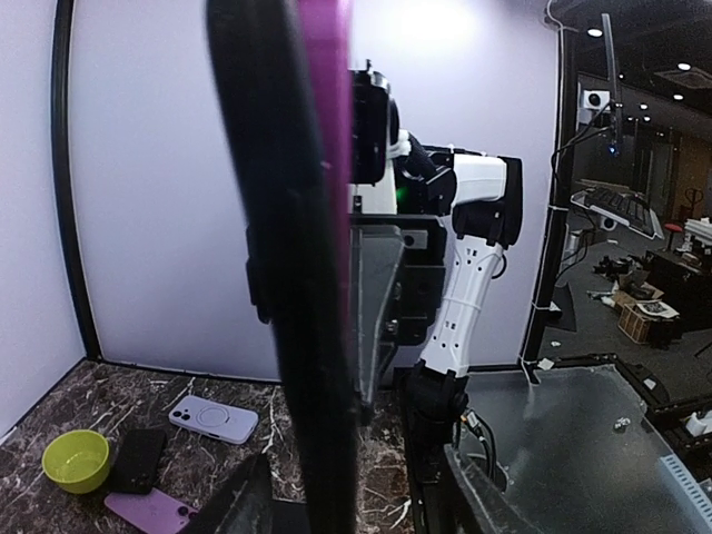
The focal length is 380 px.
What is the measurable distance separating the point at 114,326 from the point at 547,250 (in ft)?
3.17

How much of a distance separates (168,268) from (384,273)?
27.12 inches

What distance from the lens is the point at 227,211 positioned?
2.255 feet

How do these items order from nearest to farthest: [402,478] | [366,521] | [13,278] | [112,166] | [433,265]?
1. [433,265]
2. [366,521]
3. [402,478]
4. [13,278]
5. [112,166]

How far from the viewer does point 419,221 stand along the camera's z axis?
18.7 cm

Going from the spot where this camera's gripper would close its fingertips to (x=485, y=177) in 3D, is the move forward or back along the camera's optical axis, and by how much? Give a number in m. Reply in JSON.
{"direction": "forward", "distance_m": 0.322}

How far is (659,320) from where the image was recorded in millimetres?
2205

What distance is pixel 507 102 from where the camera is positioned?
59.8 cm

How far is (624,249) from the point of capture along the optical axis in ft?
12.29

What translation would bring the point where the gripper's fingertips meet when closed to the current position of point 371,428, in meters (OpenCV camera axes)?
(0.038, 0.214, 0.510)

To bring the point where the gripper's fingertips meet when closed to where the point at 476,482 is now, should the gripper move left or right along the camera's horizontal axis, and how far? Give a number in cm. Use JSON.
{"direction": "right", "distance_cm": 2.6}

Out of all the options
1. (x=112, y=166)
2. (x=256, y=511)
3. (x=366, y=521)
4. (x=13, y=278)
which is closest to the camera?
(x=256, y=511)

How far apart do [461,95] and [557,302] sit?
2.98 m

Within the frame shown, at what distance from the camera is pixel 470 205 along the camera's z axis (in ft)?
1.60

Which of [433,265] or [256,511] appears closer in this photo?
[256,511]

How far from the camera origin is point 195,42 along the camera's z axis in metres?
0.58

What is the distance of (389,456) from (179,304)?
0.52m

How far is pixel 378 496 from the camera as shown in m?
0.47

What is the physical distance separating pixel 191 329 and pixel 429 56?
718 millimetres

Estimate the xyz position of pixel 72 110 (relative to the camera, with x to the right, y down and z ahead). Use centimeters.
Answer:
(-58.9, -33.9, 62.5)

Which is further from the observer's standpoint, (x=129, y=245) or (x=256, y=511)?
(x=129, y=245)

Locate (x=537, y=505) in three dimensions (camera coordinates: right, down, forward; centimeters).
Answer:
(27.0, 33.5, 42.2)

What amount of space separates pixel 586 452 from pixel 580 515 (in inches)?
5.70

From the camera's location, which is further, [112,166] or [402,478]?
[112,166]

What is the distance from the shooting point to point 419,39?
57.1 cm

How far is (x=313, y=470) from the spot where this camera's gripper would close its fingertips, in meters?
0.03

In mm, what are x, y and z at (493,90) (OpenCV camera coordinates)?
(259, -315, 593)
